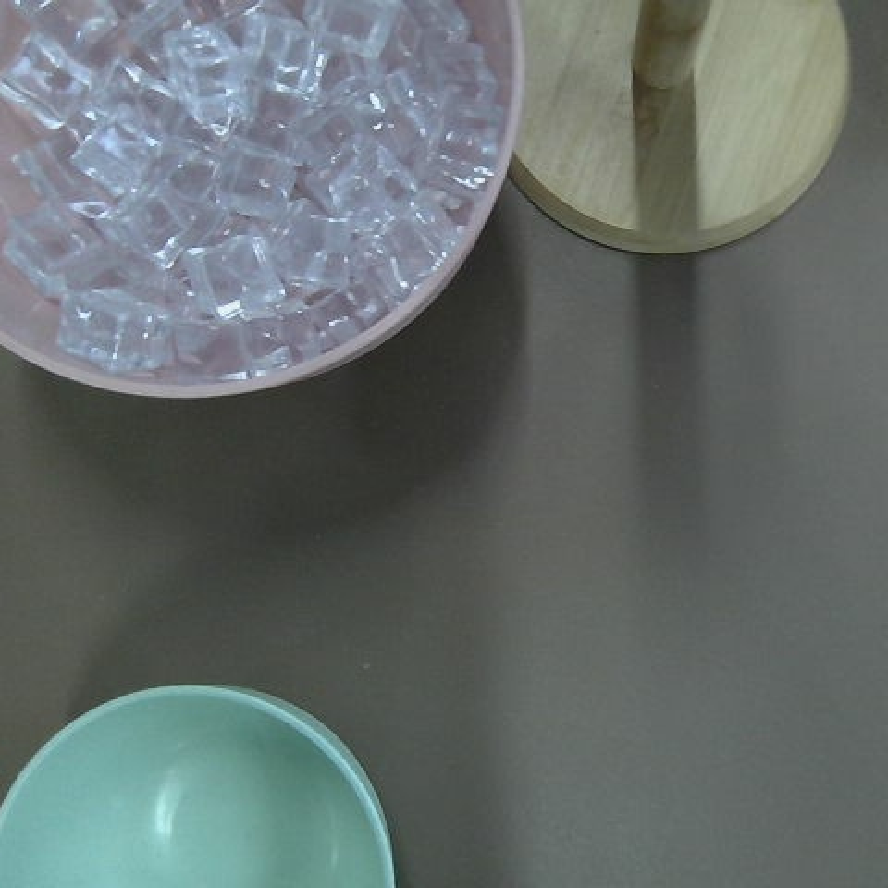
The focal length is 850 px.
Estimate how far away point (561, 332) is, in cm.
34.9
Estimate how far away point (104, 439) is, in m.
0.35
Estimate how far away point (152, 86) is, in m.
0.30
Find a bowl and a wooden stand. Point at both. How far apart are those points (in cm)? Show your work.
Bowl: at (182, 785), depth: about 33.8 cm
Wooden stand: at (678, 156), depth: about 34.2 cm
Offset across the image: about 31.8 cm
Depth offset = 34.2 - 33.8 = 0.4 cm
Straight-line distance = sqrt(offset across the image^2 + depth offset^2) = sqrt(31.8^2 + 0.4^2) = 31.8 cm
